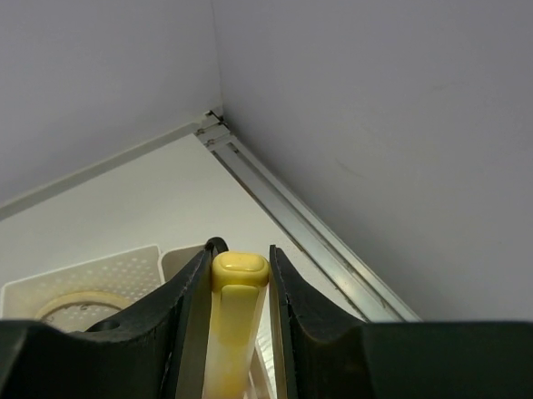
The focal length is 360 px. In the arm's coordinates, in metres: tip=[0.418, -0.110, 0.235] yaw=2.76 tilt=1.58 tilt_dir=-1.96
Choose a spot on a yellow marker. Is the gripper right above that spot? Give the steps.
Yellow marker: at (238, 273)
Going straight down, the gripper lands at: (240, 258)
Error right in the picture ≈ 0.000 m
Error up in the picture ≈ -0.010 m
Picture right, in the arm's axes = (cos(yaw), sin(yaw)) = (cos(2.76), sin(2.76)) = (-0.928, 0.372)
Picture up, in the arm's axes = (-sin(yaw), cos(yaw)) = (-0.372, -0.928)
Move = error right * picture right + error up * picture up = 0.000 * (-0.928, 0.372) + (-0.010) * (-0.372, -0.928) = (0.004, 0.009) m
Goal = tip + move = (0.418, -0.110) + (0.004, 0.009) = (0.422, -0.101) m
Distance to move = sqrt(0.004^2 + 0.009^2) = 0.010 m
Lined up (within 0.02 m)? 0.010 < 0.02, so yes
